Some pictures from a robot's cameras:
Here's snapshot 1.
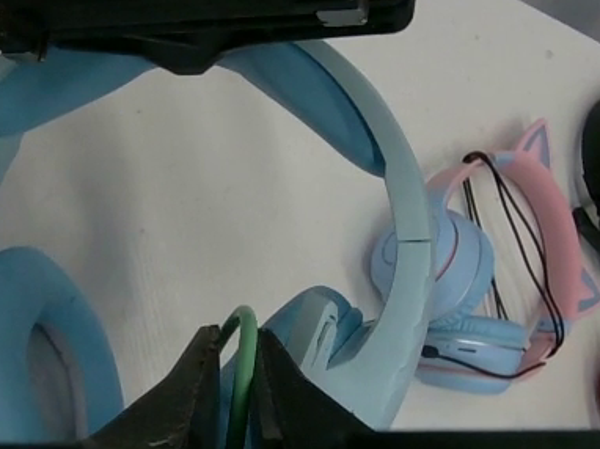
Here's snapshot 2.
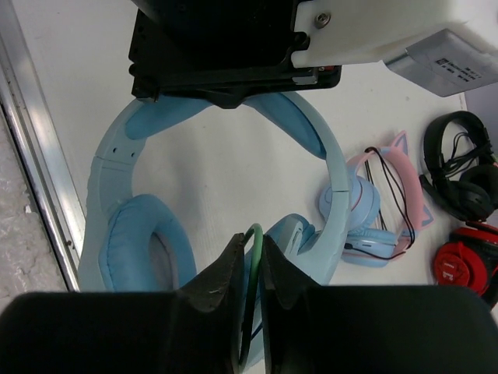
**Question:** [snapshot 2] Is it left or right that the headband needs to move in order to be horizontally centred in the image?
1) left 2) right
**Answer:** 2

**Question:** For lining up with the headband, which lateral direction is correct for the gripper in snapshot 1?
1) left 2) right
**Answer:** 1

